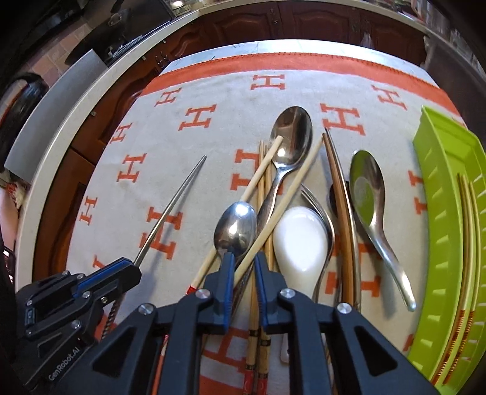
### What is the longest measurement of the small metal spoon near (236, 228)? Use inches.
Measured end to end, the small metal spoon near (236, 228) is approximately 1.7 inches.

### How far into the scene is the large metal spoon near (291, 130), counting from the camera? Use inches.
The large metal spoon near (291, 130) is at a depth of 5.9 inches.

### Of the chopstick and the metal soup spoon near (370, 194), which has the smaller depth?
Looking at the chopstick and the metal soup spoon near (370, 194), the camera sits closer to the metal soup spoon.

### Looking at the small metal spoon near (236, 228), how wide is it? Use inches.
To fit around the small metal spoon near (236, 228), the fingers should spread 1.2 inches.

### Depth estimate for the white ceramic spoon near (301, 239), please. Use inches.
The white ceramic spoon near (301, 239) has a depth from the camera of 4.7 inches.

